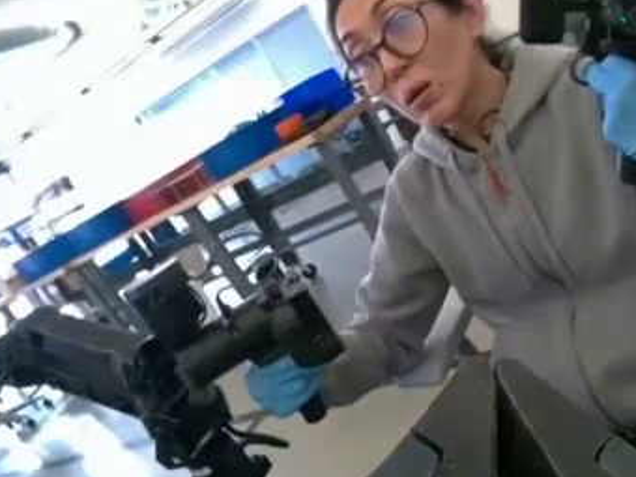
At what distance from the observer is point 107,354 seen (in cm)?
66.2

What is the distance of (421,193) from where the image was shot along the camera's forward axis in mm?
722

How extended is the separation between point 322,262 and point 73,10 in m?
2.521

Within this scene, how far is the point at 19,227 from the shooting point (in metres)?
5.295

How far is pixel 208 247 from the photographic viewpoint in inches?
160.32

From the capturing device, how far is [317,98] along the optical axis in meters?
3.308

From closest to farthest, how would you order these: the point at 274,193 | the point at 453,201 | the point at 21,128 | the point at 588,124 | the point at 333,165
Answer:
the point at 588,124, the point at 453,201, the point at 333,165, the point at 274,193, the point at 21,128

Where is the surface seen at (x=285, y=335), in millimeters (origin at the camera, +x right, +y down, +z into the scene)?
(-30, 96, 610)

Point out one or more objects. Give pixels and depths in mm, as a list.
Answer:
- person (578, 285): 665 mm

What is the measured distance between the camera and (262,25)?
15.576ft

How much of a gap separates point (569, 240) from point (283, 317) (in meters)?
0.324

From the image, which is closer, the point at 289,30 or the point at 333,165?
the point at 333,165

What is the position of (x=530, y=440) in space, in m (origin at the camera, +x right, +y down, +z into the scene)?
(0.027, 0.025, 0.072)

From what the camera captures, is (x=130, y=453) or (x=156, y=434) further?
(x=130, y=453)

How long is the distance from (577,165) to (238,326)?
1.292ft

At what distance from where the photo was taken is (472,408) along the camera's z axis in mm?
79

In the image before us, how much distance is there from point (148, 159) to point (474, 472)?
5182mm

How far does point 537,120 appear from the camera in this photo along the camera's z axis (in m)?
0.633
